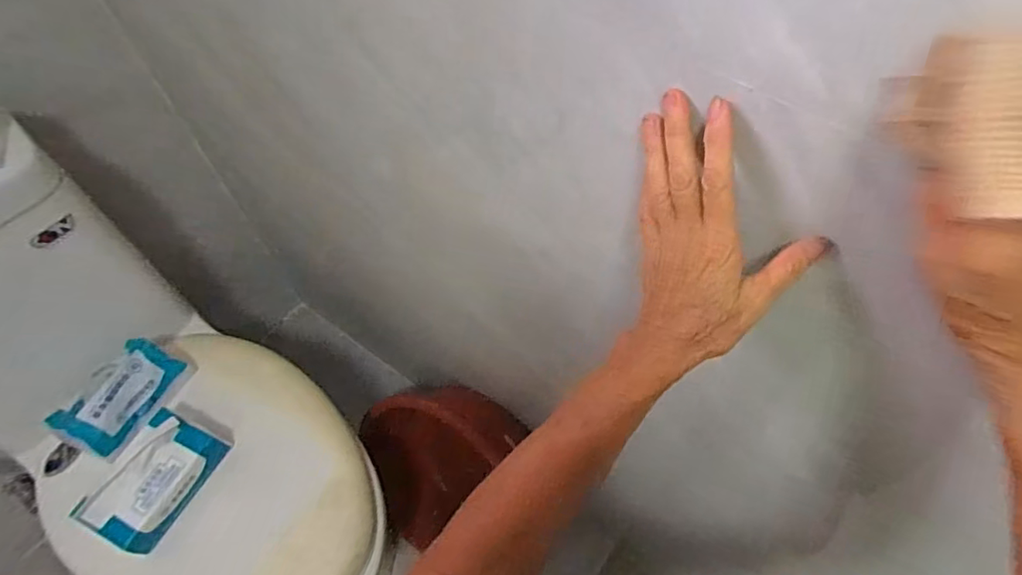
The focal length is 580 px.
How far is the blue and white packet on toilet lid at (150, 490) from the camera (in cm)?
72.0
